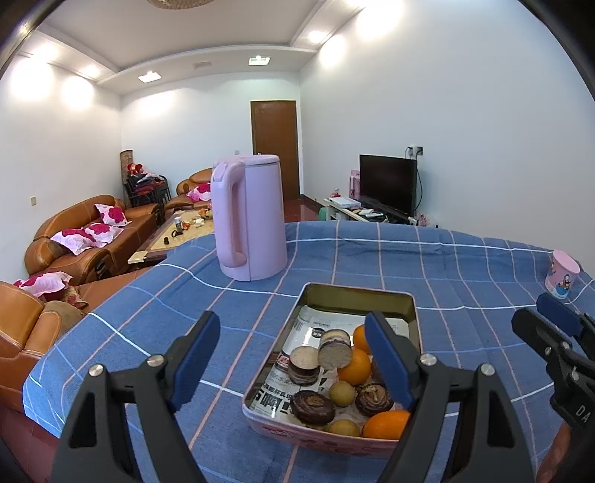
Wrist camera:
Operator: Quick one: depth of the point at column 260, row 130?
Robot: About 3.8 m.
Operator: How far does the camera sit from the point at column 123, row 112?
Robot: About 2.8 m.
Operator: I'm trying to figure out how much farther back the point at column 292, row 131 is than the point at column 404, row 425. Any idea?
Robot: About 3.9 m.
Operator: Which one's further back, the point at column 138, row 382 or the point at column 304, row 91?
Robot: The point at column 304, row 91.
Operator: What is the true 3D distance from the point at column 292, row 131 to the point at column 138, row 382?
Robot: About 4.6 m.
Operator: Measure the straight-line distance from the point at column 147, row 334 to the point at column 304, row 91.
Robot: About 4.5 m.
